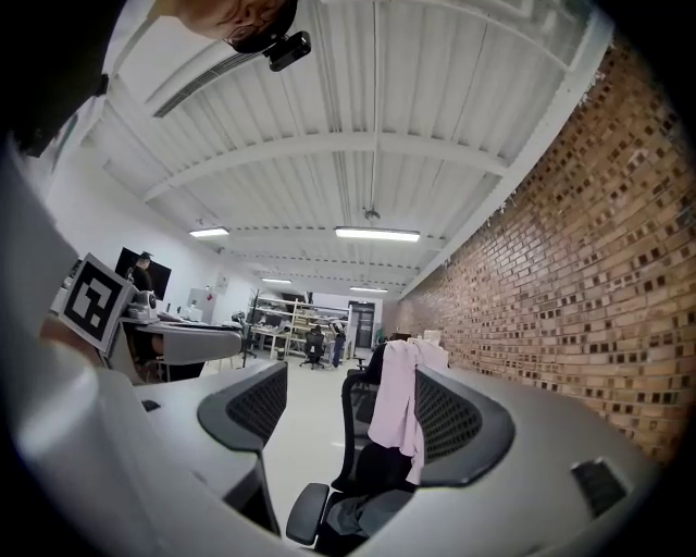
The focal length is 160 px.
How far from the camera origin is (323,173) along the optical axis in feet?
5.955

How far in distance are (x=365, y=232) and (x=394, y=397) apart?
202.2 centimetres

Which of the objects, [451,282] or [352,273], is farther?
[352,273]

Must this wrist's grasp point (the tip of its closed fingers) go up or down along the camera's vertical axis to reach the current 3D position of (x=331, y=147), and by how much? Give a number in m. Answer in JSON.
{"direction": "up", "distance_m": 1.315}

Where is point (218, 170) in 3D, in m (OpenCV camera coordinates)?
(-1.667, -1.380, 1.479)

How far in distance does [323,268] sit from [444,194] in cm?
368.7

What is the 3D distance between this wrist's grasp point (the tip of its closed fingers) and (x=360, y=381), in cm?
64.7

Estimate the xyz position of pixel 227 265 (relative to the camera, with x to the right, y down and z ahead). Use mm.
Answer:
(-3983, -465, 4550)

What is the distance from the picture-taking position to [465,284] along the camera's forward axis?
191.2 centimetres

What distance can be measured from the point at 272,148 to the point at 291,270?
4199 mm

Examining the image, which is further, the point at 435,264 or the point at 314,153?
the point at 435,264

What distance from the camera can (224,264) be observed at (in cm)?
440.5

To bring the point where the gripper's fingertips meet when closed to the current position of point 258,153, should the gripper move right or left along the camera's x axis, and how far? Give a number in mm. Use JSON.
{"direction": "left", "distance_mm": 1006}

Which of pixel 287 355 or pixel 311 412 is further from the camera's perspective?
pixel 287 355

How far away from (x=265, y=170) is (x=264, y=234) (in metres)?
1.678

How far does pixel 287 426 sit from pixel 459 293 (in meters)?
2.766

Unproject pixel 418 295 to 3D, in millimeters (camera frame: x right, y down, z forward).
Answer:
(1684, 378, 3943)

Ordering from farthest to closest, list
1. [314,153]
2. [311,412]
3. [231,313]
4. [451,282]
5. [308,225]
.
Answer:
[231,313], [308,225], [451,282], [311,412], [314,153]

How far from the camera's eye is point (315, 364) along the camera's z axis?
436.7 cm

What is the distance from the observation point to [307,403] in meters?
2.093

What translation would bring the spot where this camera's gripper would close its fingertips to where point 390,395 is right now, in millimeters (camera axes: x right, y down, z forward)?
(156, 379, 426)

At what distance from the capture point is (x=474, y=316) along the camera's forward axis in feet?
5.376

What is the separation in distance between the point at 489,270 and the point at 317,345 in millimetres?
4118

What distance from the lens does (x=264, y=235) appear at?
126.12 inches

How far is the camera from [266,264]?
493.6 cm

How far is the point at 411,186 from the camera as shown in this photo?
1835mm

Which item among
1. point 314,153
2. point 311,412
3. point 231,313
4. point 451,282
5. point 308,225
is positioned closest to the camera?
point 314,153
